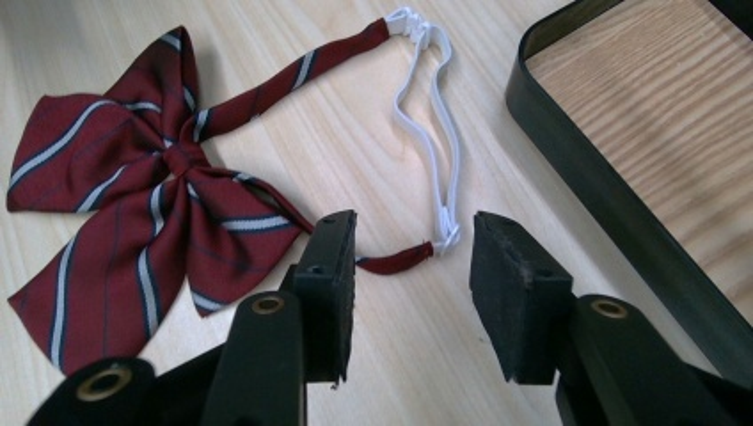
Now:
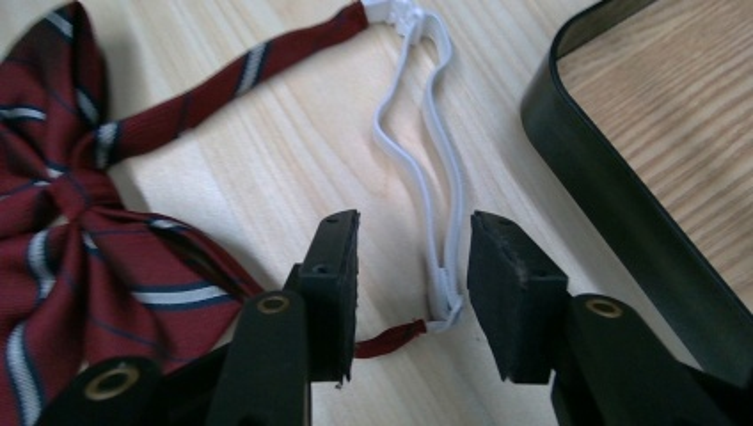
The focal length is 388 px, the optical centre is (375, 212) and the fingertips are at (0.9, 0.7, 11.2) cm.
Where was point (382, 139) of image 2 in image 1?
[401, 118]
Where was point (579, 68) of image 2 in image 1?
[548, 61]
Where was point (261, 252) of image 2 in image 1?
[311, 201]
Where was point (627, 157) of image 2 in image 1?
[585, 124]
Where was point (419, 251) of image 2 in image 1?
[428, 198]
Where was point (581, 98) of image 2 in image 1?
[549, 83]
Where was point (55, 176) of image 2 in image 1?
[168, 147]
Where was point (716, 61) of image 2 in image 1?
[653, 53]
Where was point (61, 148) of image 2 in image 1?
[173, 126]
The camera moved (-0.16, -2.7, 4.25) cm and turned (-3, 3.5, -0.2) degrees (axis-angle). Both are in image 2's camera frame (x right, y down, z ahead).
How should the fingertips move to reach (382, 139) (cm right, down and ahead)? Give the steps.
In image 1: (401, 118)
Lens distortion: small
Without the rotation = (401, 118) rotated by (3, -3.5, 0.2) degrees = (378, 96)
Parallax in y = 96 - 139 = -43 px
Pixels from centre = 96 - 212 = -116 px
Depth = (focal length · move down - pixels from centre · move ahead) / parallax = (388 · (-2.7) - (-116) · 4.25) / (-43) = (-1047.6 - (-493)) / (-43) = -554.6 / (-43) = 12.9 cm
Right of the camera = (x - centre x) · depth / focal length = (382 - 375) · 12.9 / 388 = 0.2 cm
Down from the camera = (y - centre y) · depth / focal length = (139 - 212) · 12.9 / 388 = -2.4 cm
Offset = (right, down, depth) - fingertips = (0.2, -2.4, 12.9) - (0.9, 0.7, 11.2) = (-0.7, -3.1, 1.7) cm
Is that point where the fingertips would close? no
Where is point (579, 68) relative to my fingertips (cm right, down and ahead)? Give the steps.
In image 1: (548, 61)
Lens distortion: small
Without the rotation = (548, 61) rotated by (3, -3.5, 0.2) degrees = (524, 42)
Parallax in x = 524 - 579 = -55 px
Pixels from centre = 524 - 375 = 149 px
Depth = (focal length · move right - pixels from centre · move ahead) / parallax = (388 · (-0.16) - 149 · 4.25) / (-55) = (-62.08 - 633.25) / (-55) = -695.33 / (-55) = 12.6 cm
Right of the camera = (x - centre x) · depth / focal length = (579 - 375) · 12.6 / 388 = 6.6 cm
Down from the camera = (y - centre y) · depth / focal length = (68 - 212) · 12.6 / 388 = -4.7 cm
Offset = (right, down, depth) - fingertips = (6.6, -4.7, 12.6) - (0.9, 0.7, 11.2) = (5.7, -5.4, 1.4) cm
Is that point where the fingertips would close? no
